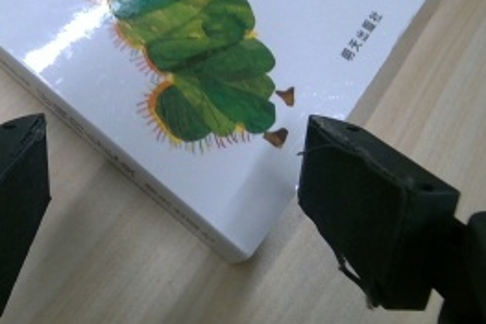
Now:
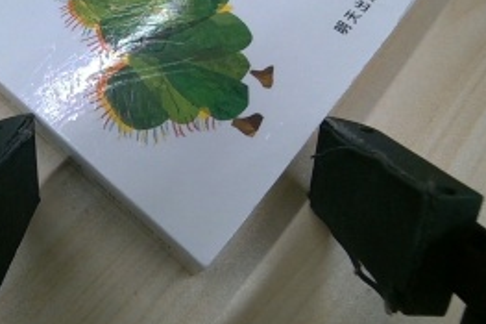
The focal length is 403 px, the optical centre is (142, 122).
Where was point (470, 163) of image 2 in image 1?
[444, 166]
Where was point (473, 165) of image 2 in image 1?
[447, 167]
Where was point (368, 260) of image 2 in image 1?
on the gripper
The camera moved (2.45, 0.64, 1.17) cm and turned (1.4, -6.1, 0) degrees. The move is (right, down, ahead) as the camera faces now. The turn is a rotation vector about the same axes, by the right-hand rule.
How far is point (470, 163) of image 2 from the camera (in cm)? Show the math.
Match in image 1: (444, 166)
Lens distortion: small
Without the rotation = (444, 166) rotated by (-1.4, 6.1, 0) degrees = (518, 181)
Parallax in x = 518 − 470 = 48 px
Pixels from centre = 518 − 142 = 376 px
Depth = (focal length × move right − pixels from centre × move ahead) ÷ parallax = (403 × 2.45 − 376 × 1.17) ÷ 48 = (987.35 − 439.92) ÷ 48 = 547.43 ÷ 48 = 11.4 cm
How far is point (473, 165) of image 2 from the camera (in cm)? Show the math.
Match in image 1: (447, 167)
Lens distortion: small
Without the rotation = (447, 167) rotated by (-1.4, 6.1, 0) degrees = (522, 182)
Parallax in x = 522 − 473 = 49 px
Pixels from centre = 522 − 142 = 380 px
Depth = (focal length × move right − pixels from centre × move ahead) ÷ parallax = (403 × 2.45 − 380 × 1.17) ÷ 49 = (987.35 − 444.6) ÷ 49 = 542.75 ÷ 49 = 11.1 cm
